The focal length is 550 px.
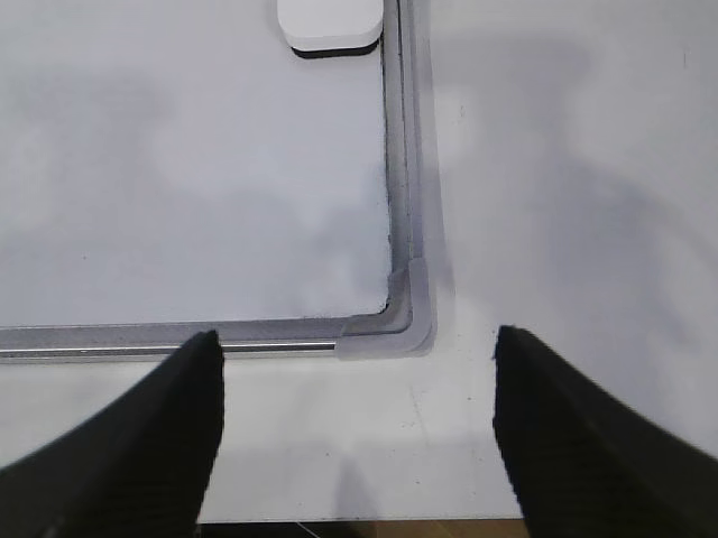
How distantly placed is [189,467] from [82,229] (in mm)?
249

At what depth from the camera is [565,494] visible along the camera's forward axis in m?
0.086

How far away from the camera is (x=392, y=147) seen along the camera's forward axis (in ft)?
1.036

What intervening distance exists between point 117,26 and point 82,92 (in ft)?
0.173

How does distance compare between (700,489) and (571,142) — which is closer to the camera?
(700,489)

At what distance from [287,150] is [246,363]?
12.2cm

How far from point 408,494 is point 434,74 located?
0.781 feet

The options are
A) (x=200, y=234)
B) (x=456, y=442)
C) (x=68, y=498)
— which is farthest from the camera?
(x=200, y=234)

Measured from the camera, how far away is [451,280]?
0.964 ft

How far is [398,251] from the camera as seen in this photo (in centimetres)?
29.1

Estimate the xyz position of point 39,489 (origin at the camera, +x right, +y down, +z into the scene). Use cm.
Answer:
(-3.8, 2.9, 6.6)

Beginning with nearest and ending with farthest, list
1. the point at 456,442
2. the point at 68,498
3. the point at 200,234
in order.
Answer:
the point at 68,498, the point at 456,442, the point at 200,234

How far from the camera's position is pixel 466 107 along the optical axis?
1.085ft

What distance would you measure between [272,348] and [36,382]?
0.409 ft

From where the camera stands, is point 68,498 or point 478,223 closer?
point 68,498

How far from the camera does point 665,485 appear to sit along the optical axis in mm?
66

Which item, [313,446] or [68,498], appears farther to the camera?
[313,446]

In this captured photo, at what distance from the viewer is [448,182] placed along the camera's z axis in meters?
0.314

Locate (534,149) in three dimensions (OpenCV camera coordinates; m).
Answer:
(0.100, -0.057, 0.318)

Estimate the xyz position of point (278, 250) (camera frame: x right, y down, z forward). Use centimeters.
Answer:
(-4.5, 0.1, 29.7)

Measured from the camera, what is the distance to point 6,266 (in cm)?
30.1

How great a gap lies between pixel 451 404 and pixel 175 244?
0.168 meters

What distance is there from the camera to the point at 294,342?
0.890 ft
